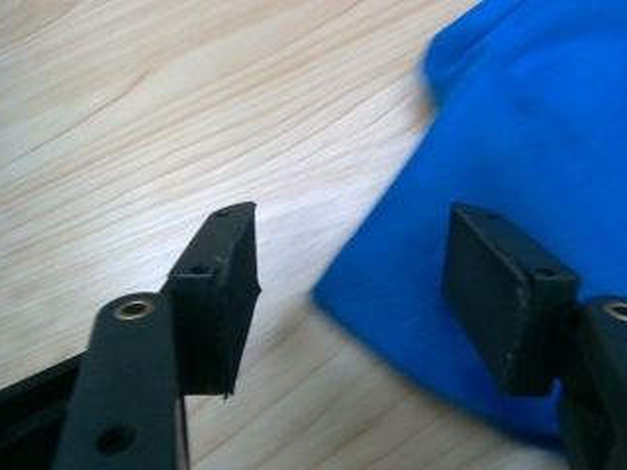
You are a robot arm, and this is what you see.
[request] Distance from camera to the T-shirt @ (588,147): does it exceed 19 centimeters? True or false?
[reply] false
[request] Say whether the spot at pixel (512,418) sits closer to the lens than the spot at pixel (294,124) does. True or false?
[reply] true
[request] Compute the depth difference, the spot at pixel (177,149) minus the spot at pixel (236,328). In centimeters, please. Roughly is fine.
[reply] Around 6 centimeters deeper.
